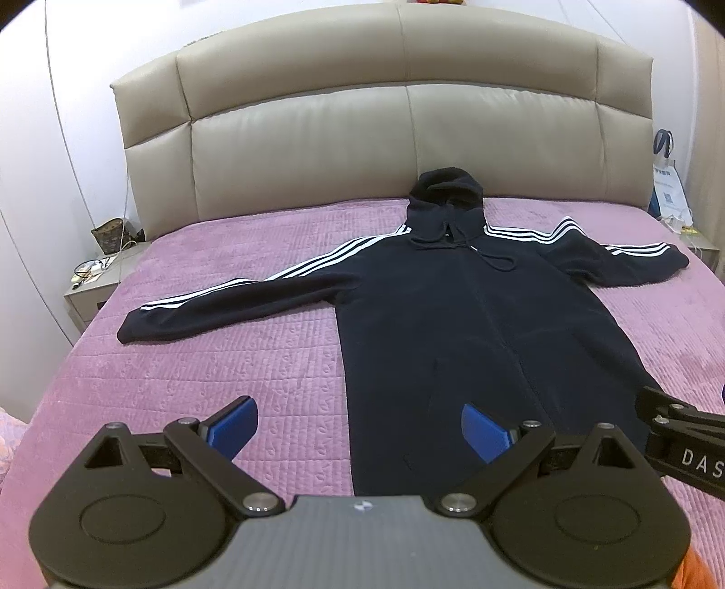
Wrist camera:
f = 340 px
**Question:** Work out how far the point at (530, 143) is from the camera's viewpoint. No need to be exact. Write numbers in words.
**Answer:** eight hundred thirty millimetres

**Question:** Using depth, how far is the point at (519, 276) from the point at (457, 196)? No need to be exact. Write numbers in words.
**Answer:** three hundred thirty-two millimetres

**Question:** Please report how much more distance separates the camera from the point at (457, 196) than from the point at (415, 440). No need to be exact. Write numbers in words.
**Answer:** four hundred forty-nine millimetres

